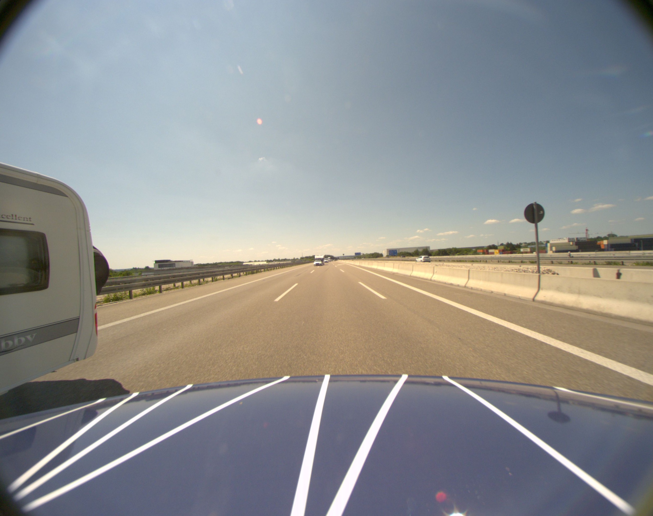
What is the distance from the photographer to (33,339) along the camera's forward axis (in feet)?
7.58

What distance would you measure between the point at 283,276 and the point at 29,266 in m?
21.2

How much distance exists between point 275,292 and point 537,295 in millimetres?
10439

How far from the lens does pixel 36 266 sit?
2452 mm

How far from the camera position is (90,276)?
2891 millimetres

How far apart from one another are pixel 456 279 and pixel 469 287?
1.27m

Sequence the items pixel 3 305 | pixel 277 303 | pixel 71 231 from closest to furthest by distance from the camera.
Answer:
pixel 3 305 → pixel 71 231 → pixel 277 303

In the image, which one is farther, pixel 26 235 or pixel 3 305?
pixel 26 235

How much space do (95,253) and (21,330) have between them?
1059 millimetres

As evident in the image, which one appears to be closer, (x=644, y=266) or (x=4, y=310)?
(x=4, y=310)

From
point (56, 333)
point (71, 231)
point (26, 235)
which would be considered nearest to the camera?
point (26, 235)

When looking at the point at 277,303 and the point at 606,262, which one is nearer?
the point at 277,303

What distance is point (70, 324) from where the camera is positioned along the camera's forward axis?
265 centimetres

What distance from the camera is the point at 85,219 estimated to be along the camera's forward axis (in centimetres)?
286

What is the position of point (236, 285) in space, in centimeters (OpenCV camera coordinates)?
(-642, 174, 1613)

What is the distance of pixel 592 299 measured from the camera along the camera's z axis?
18.3ft

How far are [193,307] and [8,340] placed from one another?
275 inches

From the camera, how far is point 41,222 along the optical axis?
243 cm

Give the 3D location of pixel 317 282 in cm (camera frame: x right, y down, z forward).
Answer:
(-73, 153, 1629)

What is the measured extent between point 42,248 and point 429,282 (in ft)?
47.9

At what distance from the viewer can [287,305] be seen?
8.36m

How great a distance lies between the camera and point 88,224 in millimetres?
2912

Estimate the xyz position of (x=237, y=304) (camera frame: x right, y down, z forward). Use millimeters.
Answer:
(-3513, 1719, 8889)
